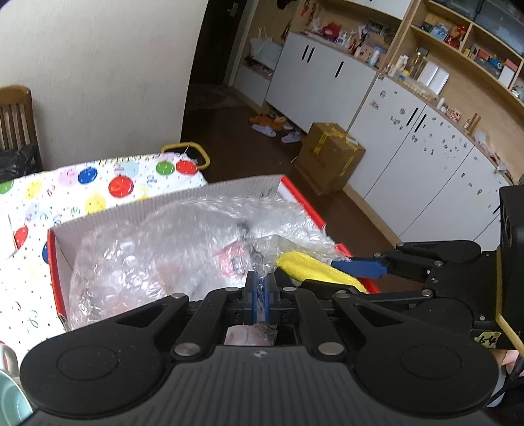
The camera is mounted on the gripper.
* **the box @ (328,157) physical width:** 17 in
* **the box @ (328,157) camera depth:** 64 in
